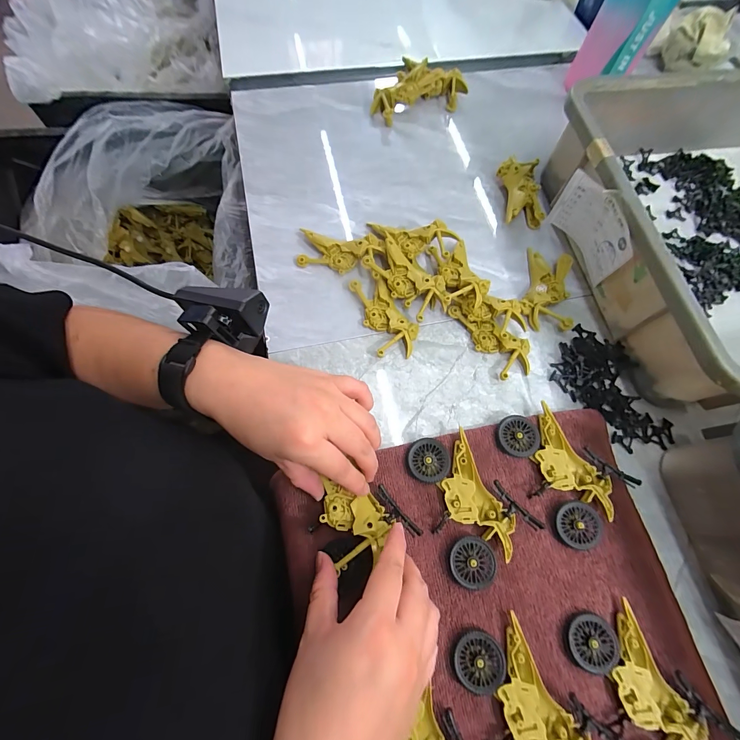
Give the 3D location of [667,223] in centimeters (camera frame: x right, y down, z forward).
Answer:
(36.7, -18.1, 42.8)

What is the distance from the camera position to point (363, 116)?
1.554 feet

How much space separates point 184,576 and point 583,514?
0.319 meters

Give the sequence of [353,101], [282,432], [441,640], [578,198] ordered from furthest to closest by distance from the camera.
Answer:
[353,101] → [578,198] → [441,640] → [282,432]

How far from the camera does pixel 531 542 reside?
291 mm

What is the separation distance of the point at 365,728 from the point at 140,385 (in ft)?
0.815

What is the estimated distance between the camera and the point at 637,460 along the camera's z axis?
32.6 cm

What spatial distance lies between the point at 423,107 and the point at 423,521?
54.1 centimetres

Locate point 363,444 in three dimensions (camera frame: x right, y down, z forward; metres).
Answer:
(-0.005, 0.055, 0.255)

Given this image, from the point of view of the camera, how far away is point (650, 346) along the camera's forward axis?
1.079 feet

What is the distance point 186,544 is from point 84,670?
8.0 centimetres

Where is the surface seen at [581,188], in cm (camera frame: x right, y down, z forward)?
(21.1, -18.1, 34.6)

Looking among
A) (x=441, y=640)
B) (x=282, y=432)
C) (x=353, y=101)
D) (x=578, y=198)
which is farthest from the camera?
(x=353, y=101)

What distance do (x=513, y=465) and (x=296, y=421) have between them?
0.205 m

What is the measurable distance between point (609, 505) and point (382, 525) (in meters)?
0.196

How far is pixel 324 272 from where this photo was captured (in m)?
0.383

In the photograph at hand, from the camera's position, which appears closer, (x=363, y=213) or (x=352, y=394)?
(x=352, y=394)

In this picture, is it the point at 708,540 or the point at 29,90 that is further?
the point at 29,90

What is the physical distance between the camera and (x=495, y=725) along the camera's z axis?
9.73 inches

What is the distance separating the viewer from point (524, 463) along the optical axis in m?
0.314

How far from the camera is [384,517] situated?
0.279 m

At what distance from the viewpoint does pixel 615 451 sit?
32.8cm

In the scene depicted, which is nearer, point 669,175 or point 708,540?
point 708,540
